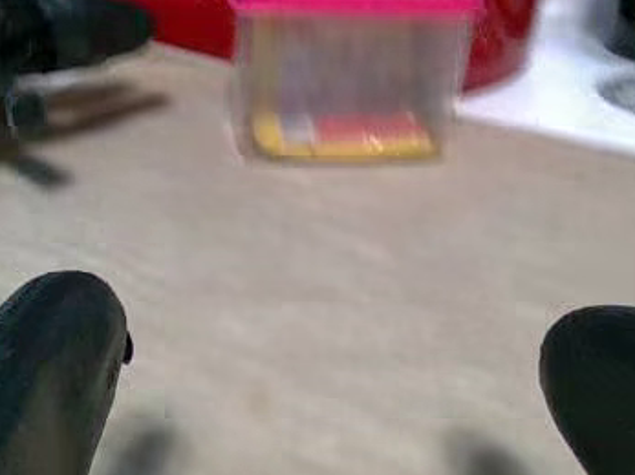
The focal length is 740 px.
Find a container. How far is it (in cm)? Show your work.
Location: (352, 42)
Endpoints: (235, 56), (464, 59)
Span in pixels = √((464 − 235)² + (59 − 56)²) = 229 px
True span ≈ 9.2 cm
Depth = focal length × true span / span in pixels = 740 × 9.2 / 229 = 29.7 cm
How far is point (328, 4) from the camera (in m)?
0.262
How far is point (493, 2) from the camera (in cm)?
35.8
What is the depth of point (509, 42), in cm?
38.5
